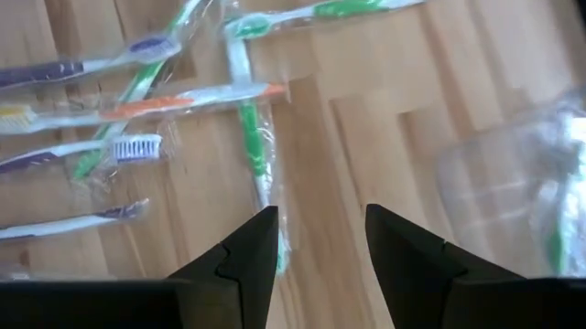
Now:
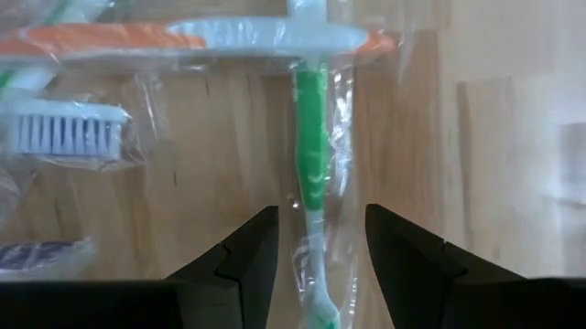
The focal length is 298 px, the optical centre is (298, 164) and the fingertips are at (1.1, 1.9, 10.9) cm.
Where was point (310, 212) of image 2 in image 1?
[257, 177]
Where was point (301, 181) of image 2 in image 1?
[250, 161]
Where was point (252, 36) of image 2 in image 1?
[215, 94]
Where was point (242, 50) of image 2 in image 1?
[211, 101]
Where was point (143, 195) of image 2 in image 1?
[169, 176]
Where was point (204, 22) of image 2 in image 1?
[192, 92]
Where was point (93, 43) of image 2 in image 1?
[144, 108]
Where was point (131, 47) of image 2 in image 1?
[161, 107]
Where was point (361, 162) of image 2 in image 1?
[283, 150]
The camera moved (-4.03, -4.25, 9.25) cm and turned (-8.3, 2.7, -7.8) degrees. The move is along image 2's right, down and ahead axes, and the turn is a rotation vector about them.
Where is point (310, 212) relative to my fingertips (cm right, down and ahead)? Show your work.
Same point in image 1: (257, 177)
Lens distortion: small
Corrected for the turn = (257, 177) rotated by (8.3, -2.7, 7.8) degrees = (244, 127)
Disparity in y = 127 - 212 = -85 px
Pixels from centre = 127 - 164 = -37 px
Depth = (focal length × move down - pixels from centre × move ahead) / disparity = (298 × (-4.25) - (-37) × 9.25) / (-85) = (-1266.5 - (-342.25)) / (-85) = -924.25 / (-85) = 10.9 cm
Right of the camera = (x - centre x) × depth / focal length = (310 - 298) × 10.9 / 298 = 0.4 cm
Down from the camera = (y - centre y) × depth / focal length = (212 - 164) × 10.9 / 298 = 1.8 cm
Offset = (right, down, depth) - fingertips = (0.4, 1.8, 10.9) - (1.1, 1.9, 10.9) = (-0.7, -0.1, 0.0) cm
Between the fingers? yes
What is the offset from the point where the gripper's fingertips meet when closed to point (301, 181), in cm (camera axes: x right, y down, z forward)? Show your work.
Same point in image 1: (250, 161)
Lens distortion: small
Corrected for the turn = (250, 161) rotated by (8.3, -2.7, 7.8) degrees = (239, 110)
Disparity in y = 110 - 181 = -71 px
Pixels from centre = 110 - 164 = -54 px
Depth = (focal length × move down - pixels from centre × move ahead) / disparity = (298 × (-4.25) - (-54) × 9.25) / (-71) = (-1266.5 - (-499.5)) / (-71) = -767 / (-71) = 10.8 cm
Right of the camera = (x - centre x) × depth / focal length = (301 - 298) × 10.8 / 298 = 0.1 cm
Down from the camera = (y - centre y) × depth / focal length = (181 - 164) × 10.8 / 298 = 0.6 cm
Offset = (right, down, depth) - fingertips = (0.1, 0.6, 10.8) - (1.1, 1.9, 10.9) = (-1.0, -1.3, -0.1) cm
Between the fingers? maybe
